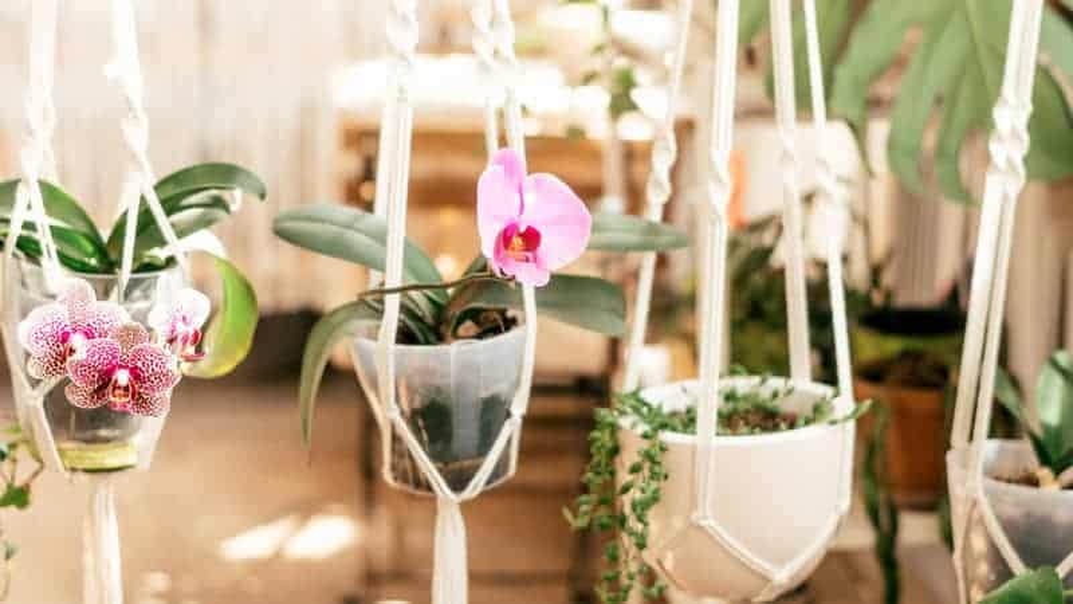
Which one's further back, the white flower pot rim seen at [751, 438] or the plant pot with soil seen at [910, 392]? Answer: the plant pot with soil
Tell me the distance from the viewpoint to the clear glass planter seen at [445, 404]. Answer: 3.9ft
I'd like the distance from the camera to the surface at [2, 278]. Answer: 3.9ft
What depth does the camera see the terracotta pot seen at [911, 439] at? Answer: 6.8ft
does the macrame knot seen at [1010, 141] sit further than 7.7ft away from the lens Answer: nope
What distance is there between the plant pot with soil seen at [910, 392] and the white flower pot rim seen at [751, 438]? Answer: 2.8ft
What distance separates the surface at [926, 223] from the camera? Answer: 8.9ft
